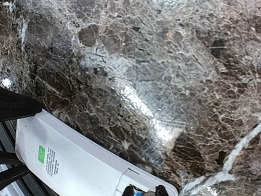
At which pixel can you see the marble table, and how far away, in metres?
(197,37), 0.103 metres

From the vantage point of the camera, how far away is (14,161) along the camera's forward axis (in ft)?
0.532

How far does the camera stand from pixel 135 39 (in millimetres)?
118

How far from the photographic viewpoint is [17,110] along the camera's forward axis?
129 millimetres

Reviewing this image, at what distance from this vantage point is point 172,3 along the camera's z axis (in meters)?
0.106

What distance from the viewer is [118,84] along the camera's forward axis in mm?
127

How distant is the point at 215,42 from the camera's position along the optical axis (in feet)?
0.325

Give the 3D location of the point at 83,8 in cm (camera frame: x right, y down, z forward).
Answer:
(-3.4, -6.3, 13.2)

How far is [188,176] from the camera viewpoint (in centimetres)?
11.4

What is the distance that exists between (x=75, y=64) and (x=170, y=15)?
74 mm

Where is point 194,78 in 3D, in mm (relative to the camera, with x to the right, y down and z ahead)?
(35, -10, 106)

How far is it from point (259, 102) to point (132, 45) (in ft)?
0.262

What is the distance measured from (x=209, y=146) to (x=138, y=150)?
0.146ft

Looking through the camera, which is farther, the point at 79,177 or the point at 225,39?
the point at 79,177

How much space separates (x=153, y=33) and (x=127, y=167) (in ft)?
0.269

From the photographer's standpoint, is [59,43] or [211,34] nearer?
[211,34]

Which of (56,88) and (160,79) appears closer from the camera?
(160,79)

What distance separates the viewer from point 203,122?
0.107 metres
